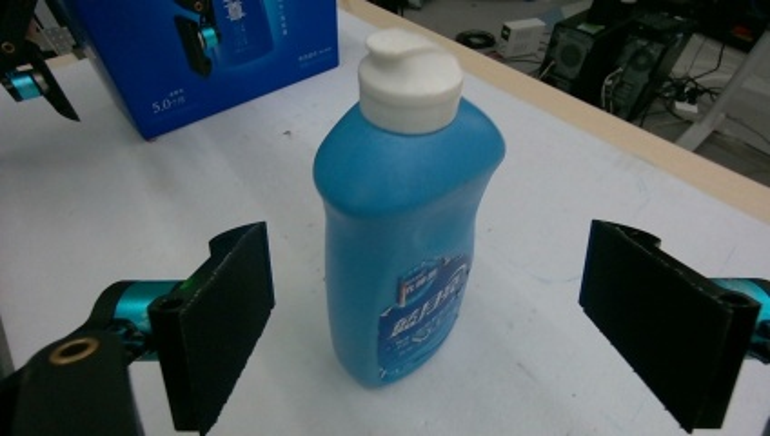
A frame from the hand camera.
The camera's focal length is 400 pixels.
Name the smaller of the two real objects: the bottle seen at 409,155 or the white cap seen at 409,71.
white cap
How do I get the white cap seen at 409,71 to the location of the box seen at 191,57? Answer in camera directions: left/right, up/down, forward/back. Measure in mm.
149 left, 77 up and 178 forward
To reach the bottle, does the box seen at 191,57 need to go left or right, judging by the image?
right
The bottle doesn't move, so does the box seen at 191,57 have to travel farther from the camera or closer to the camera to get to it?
closer
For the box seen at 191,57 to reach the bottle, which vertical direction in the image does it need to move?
down
